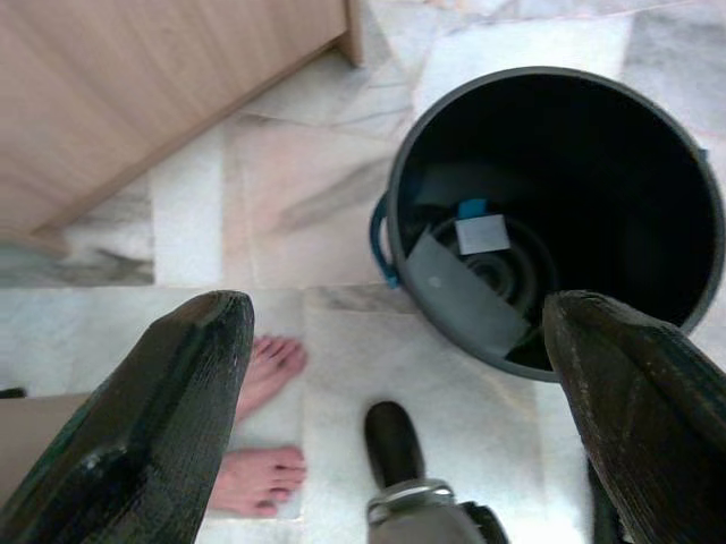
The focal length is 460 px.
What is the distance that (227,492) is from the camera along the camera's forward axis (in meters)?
0.584

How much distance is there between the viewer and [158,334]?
74 millimetres

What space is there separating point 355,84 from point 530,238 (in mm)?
380

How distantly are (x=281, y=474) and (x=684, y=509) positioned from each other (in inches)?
24.17

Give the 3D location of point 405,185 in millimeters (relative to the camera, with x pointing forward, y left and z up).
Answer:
(462, -41, 90)

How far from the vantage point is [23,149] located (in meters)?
0.518

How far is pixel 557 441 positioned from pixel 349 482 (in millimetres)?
288

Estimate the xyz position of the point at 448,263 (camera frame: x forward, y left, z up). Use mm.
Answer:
(668, -122, 16)

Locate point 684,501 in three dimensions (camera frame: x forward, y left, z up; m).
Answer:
(0.063, -0.044, -0.031)

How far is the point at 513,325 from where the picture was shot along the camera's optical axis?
64.2 centimetres

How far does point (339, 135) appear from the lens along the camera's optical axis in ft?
2.424

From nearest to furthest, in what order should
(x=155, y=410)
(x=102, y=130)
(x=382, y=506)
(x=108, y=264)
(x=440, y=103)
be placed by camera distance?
(x=155, y=410)
(x=382, y=506)
(x=440, y=103)
(x=102, y=130)
(x=108, y=264)

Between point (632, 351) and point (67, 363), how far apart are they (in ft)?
2.583

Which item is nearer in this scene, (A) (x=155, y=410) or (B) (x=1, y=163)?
(A) (x=155, y=410)

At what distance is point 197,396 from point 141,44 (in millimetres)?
550

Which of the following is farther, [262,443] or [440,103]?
[262,443]

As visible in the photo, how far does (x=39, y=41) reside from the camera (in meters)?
0.433

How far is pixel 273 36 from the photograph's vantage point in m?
0.601

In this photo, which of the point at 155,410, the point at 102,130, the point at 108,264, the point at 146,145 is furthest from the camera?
the point at 108,264

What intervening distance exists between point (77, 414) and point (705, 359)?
0.088m

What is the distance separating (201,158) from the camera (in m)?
0.737

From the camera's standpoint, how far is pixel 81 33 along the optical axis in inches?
17.69

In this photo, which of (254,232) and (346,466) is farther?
(254,232)
